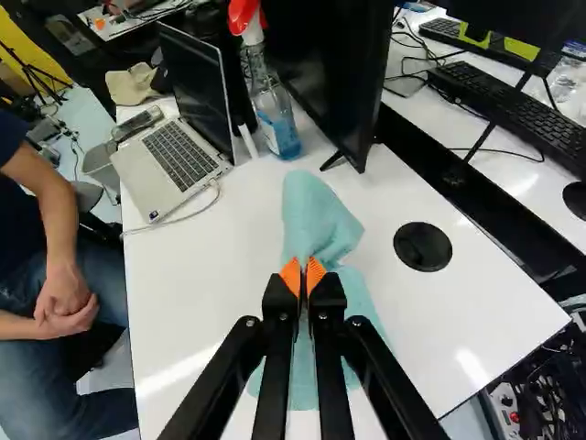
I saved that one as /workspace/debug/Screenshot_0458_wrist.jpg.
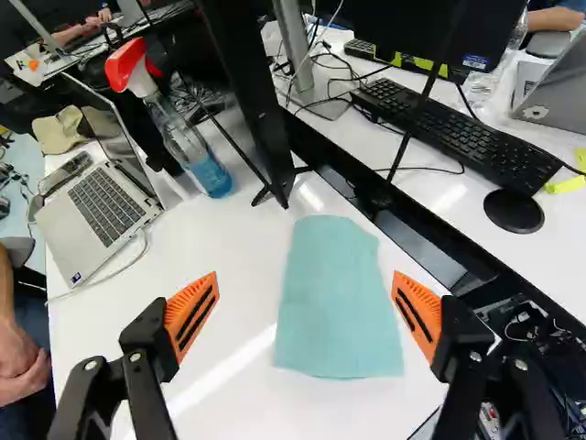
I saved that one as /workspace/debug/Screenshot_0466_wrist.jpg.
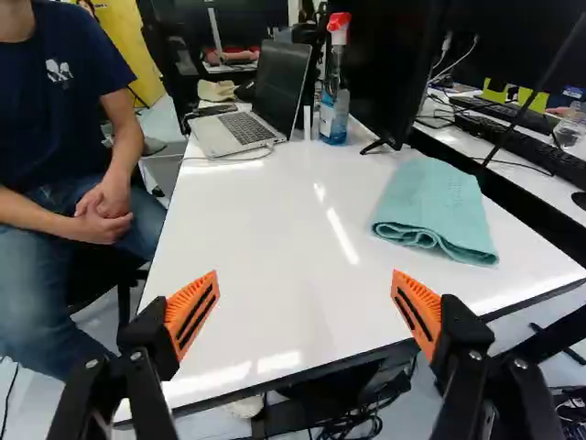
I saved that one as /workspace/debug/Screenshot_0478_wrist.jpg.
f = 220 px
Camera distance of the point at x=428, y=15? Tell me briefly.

Roughly 13.7 in from the viewpoint.

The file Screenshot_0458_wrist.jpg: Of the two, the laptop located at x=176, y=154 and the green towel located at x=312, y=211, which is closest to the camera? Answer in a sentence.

The nearer one is the green towel.

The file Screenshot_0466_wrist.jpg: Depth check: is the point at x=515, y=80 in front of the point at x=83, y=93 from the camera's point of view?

nope

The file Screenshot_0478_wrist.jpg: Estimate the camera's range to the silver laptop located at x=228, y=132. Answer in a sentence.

Its depth is about 25.5 in.

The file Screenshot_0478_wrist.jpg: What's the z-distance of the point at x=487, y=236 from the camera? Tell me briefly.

Roughly 12.7 in from the viewpoint.

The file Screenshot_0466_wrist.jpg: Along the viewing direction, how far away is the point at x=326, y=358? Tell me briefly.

Estimated at 11.4 in.

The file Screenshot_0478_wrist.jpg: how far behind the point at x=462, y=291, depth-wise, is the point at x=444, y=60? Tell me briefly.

17.2 in, approximately.

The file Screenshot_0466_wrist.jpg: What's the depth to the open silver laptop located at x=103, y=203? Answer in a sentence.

That's 20.3 in.

